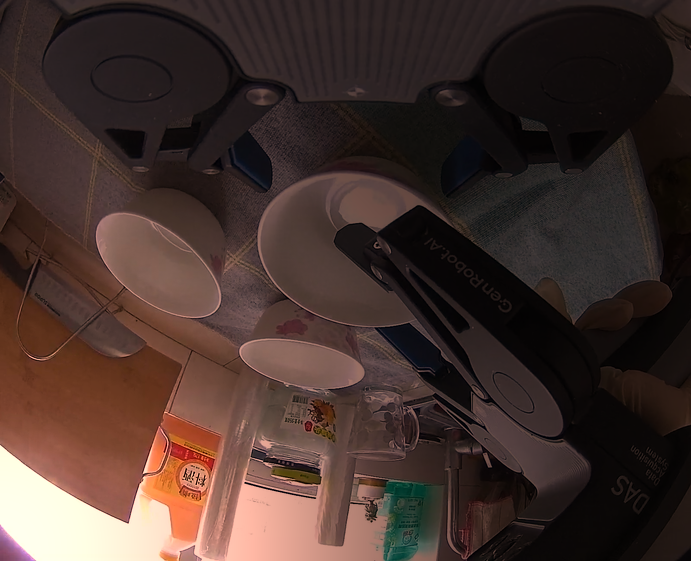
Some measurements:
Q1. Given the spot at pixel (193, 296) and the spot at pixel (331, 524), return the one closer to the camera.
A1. The spot at pixel (193, 296).

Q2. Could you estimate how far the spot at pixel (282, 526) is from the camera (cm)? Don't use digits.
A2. Fifty centimetres.

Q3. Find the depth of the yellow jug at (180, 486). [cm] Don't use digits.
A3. Thirty-two centimetres.

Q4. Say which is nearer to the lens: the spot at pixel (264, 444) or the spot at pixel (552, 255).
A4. The spot at pixel (552, 255).

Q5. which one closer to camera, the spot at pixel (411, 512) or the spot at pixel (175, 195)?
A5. The spot at pixel (175, 195).

